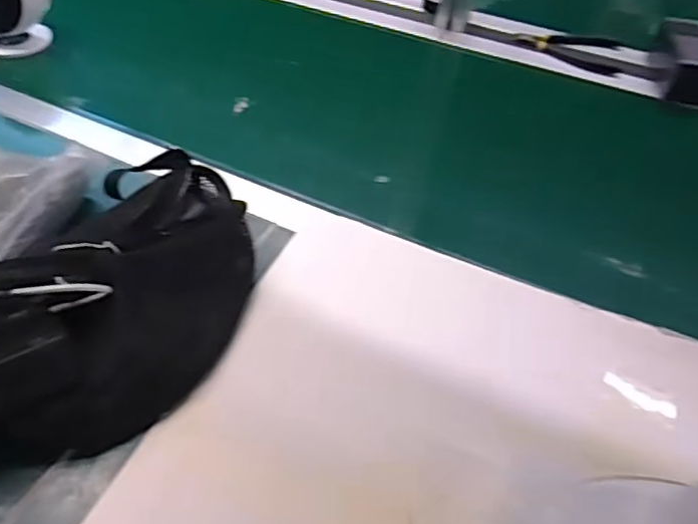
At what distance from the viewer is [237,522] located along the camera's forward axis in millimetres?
359

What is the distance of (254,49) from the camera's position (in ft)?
3.720

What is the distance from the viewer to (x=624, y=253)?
0.716 meters

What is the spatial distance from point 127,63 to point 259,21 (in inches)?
10.83

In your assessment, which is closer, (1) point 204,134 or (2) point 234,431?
(2) point 234,431

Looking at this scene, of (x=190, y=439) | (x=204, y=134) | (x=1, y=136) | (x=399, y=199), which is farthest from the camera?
(x=204, y=134)

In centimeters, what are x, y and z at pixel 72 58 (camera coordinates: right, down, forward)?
(-54.0, -39.5, 111.3)

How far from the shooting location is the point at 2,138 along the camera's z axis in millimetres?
681

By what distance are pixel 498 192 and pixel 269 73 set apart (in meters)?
0.508

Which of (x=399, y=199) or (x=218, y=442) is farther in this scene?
(x=399, y=199)

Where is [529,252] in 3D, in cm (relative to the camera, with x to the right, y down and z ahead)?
(24.0, -1.3, 85.5)

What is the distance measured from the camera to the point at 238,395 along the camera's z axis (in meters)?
0.406

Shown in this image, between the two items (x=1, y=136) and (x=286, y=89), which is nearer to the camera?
(x=1, y=136)

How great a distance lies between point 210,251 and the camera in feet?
1.492

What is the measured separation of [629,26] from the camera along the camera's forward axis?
136.3cm

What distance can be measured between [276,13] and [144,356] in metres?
0.877

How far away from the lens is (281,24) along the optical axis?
1.104m

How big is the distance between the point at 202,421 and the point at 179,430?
0.016 m

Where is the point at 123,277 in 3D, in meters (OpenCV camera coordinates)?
(-0.151, 0.010, 0.385)

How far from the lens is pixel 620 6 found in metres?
1.350

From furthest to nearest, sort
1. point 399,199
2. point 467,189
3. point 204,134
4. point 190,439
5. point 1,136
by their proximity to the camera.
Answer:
point 204,134 → point 399,199 → point 467,189 → point 1,136 → point 190,439

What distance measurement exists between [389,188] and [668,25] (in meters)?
0.457

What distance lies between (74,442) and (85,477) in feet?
0.074
